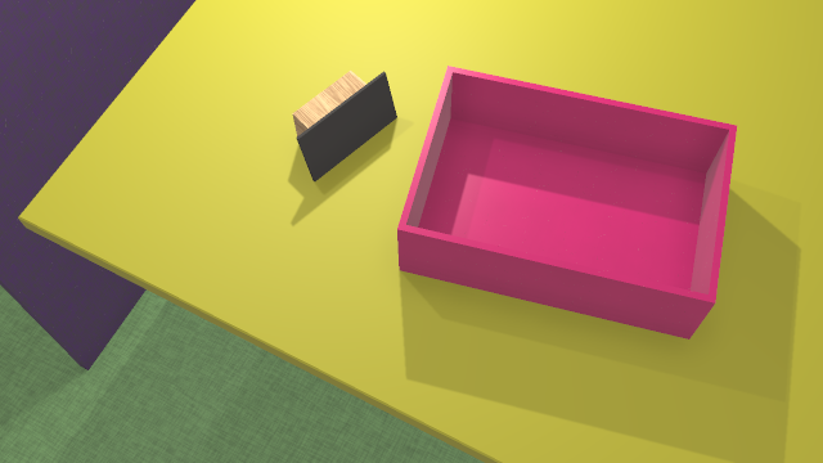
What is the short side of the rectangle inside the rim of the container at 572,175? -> 21.2 cm
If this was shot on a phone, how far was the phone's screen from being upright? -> 62°
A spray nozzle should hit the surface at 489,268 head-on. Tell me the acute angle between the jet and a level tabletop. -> 0°
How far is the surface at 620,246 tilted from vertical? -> 90°
